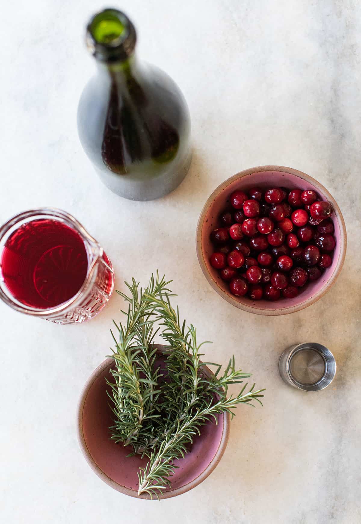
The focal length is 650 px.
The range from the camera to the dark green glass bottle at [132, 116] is 44 centimetres.
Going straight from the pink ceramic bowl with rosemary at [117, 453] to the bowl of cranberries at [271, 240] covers 21 centimetres.
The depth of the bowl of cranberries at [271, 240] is 54 centimetres.
